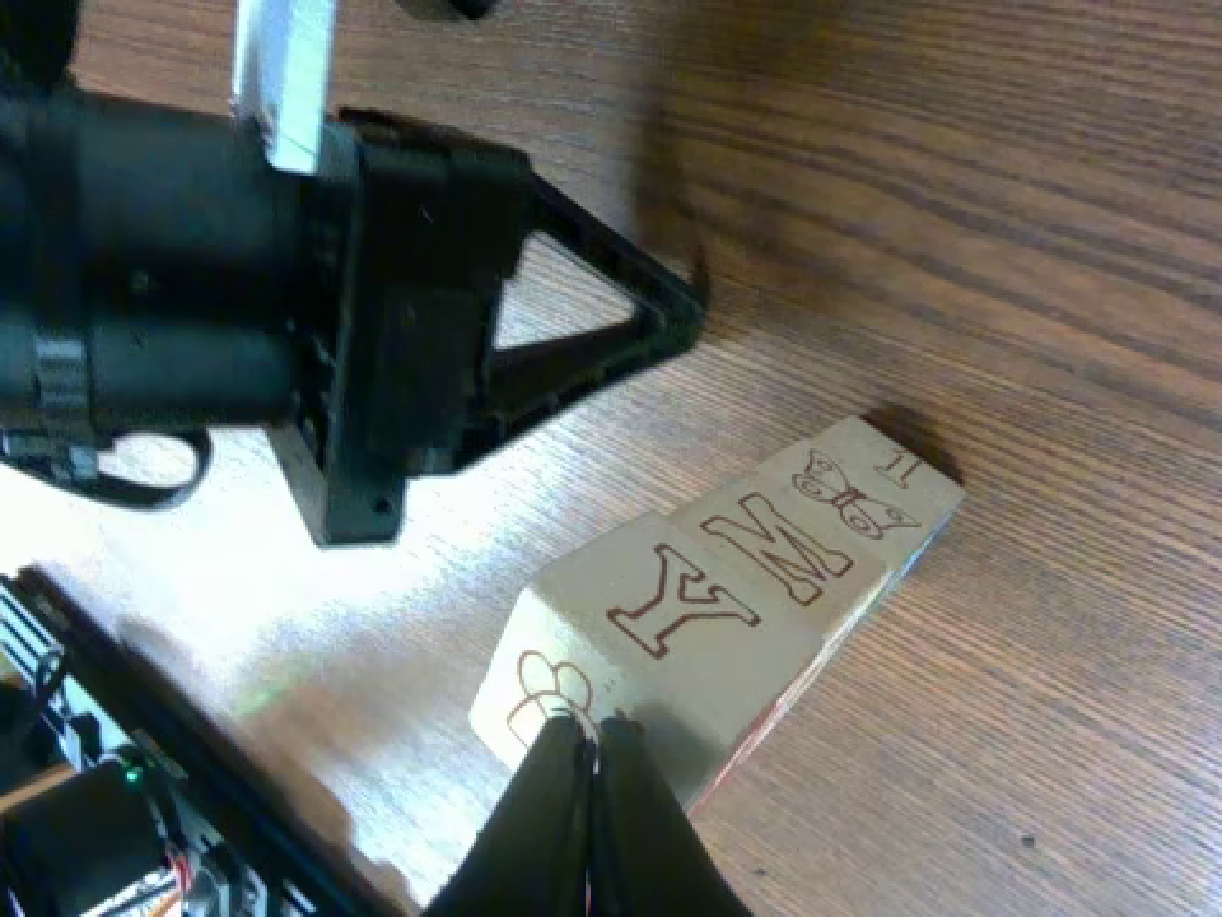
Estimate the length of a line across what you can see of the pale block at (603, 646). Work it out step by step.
Real size ≈ 3.1 cm
Opposite edges: (530, 588), (735, 752)
Size in pixels = √((735 − 530)² + (752 − 588)²) = 263 px
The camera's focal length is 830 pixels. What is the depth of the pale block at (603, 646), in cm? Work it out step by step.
Depth = focal length × real size ÷ size in pixels = 830 × 3.1 ÷ 263 = 9.8 cm
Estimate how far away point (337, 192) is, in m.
0.126
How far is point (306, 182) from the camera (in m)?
0.140
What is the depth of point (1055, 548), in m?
0.177
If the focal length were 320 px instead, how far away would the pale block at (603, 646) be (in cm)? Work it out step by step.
Depth = focal length × real size ÷ size in pixels = 320 × 3.1 ÷ 263 = 3.8 cm
